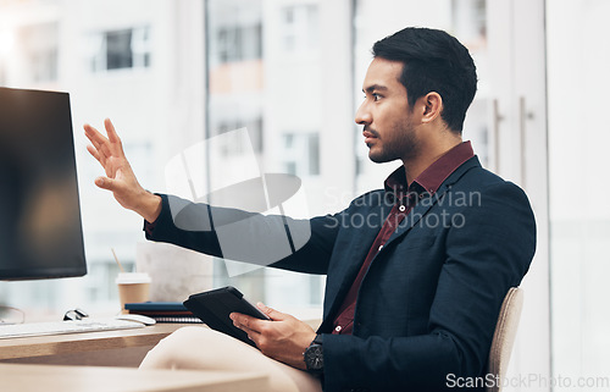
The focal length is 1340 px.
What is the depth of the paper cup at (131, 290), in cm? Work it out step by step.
Edge pixels: (125, 272), (125, 313)
Physical size ≈ 8.8 cm
Apparent size = 313 - 272 = 41 px
Depth = focal length × physical size / apparent size = 1340 × 8.8 / 41 = 287.6 cm
